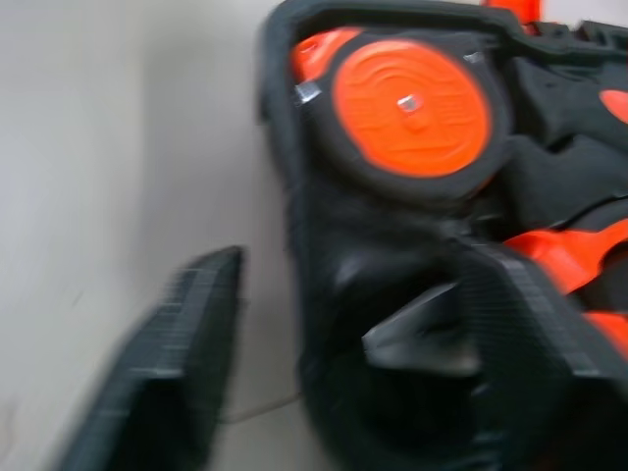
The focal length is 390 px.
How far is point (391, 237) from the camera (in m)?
0.100
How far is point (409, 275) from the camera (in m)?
0.101
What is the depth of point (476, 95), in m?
0.111
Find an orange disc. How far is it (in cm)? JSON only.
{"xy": [413, 110], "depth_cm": 10.4}
